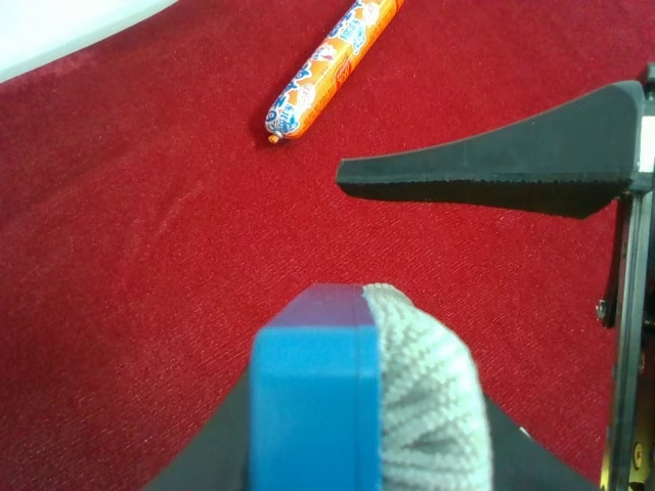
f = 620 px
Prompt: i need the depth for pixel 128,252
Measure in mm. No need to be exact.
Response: Pixel 128,252 is at a depth of 371mm.

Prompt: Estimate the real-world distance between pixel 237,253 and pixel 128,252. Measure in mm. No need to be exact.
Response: The straight-line distance between pixel 237,253 and pixel 128,252 is 64mm.

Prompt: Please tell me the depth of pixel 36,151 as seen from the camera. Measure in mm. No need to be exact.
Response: Measured from the camera, pixel 36,151 is 379mm away.

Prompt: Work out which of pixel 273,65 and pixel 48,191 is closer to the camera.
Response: Of pixel 273,65 and pixel 48,191, the camera is closer to pixel 48,191.

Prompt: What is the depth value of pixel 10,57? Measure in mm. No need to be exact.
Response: The range from the camera to pixel 10,57 is 394mm.

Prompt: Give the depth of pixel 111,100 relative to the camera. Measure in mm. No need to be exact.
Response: Along the camera's viewing axis, pixel 111,100 is 403mm out.

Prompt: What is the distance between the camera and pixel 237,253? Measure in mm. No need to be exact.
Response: Pixel 237,253 has a depth from the camera of 389mm.

